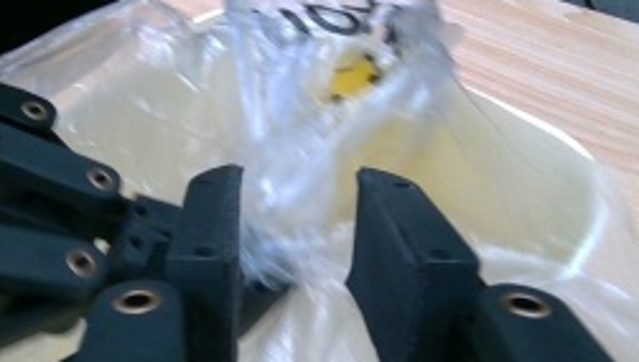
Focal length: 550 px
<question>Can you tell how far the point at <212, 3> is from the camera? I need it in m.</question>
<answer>Roughly 0.479 meters.</answer>
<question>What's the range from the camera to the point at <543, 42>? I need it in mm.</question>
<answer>Roughly 406 millimeters.</answer>
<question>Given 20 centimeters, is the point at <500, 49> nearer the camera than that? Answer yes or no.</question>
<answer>No.</answer>
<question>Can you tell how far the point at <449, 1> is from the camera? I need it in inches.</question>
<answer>Roughly 17.6 inches.</answer>
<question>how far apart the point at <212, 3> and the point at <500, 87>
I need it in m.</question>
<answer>Roughly 0.252 meters.</answer>
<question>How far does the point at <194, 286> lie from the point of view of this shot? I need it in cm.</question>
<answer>Roughly 7.1 centimeters.</answer>
